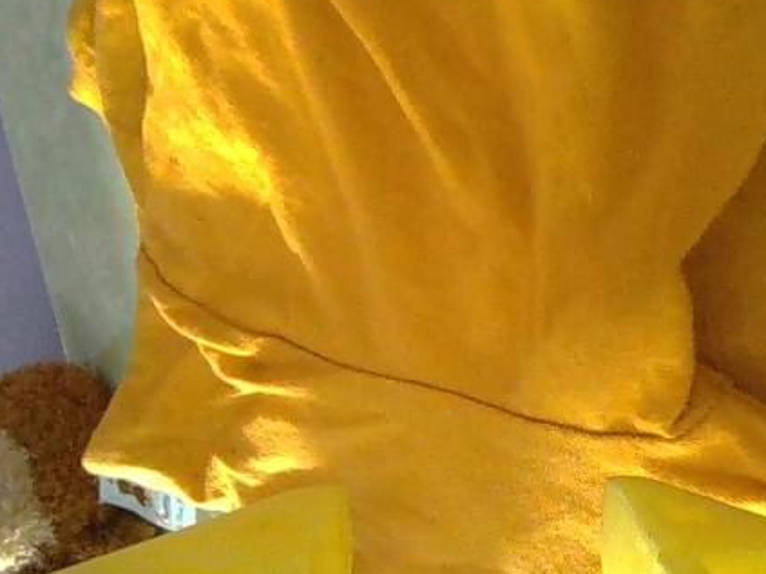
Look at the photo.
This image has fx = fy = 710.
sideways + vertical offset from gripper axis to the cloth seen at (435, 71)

left 7 millimeters and up 46 millimeters

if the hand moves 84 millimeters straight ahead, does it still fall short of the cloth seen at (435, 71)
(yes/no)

no

